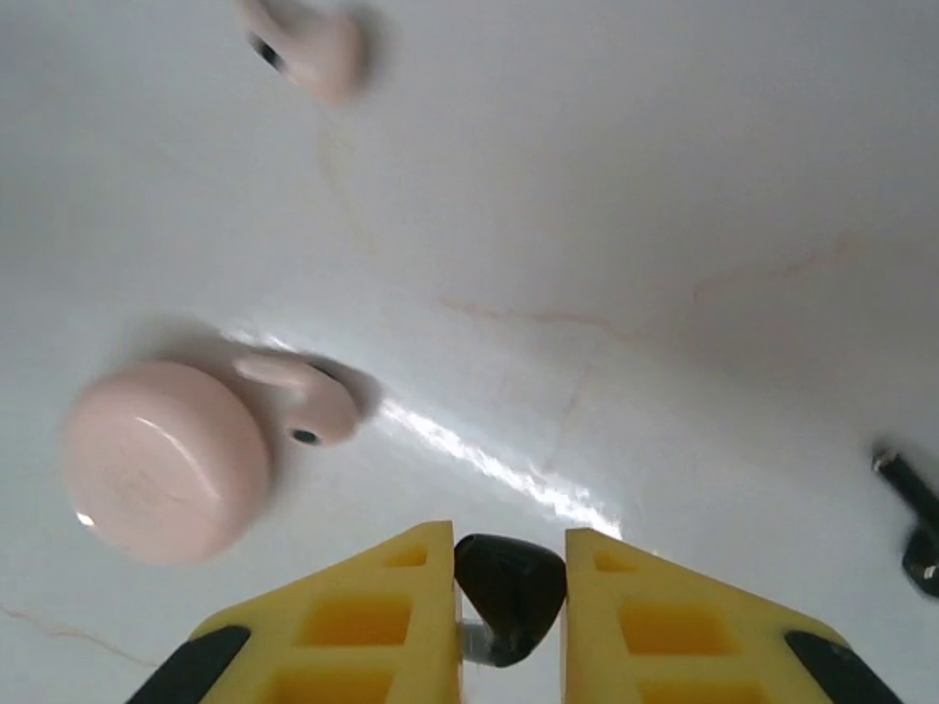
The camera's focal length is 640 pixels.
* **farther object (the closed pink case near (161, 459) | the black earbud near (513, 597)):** closed pink case
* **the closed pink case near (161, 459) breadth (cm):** 5
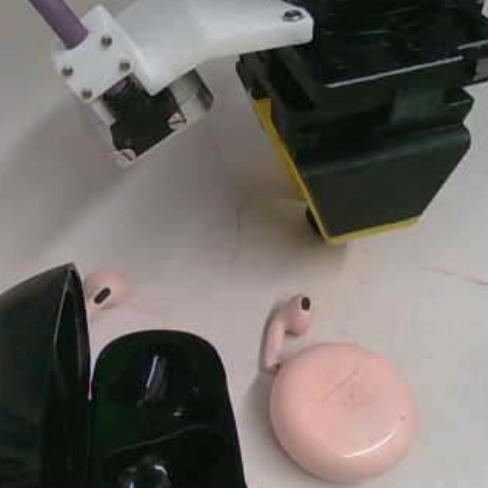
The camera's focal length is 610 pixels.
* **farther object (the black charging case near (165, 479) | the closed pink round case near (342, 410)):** closed pink round case
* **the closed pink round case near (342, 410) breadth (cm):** 5
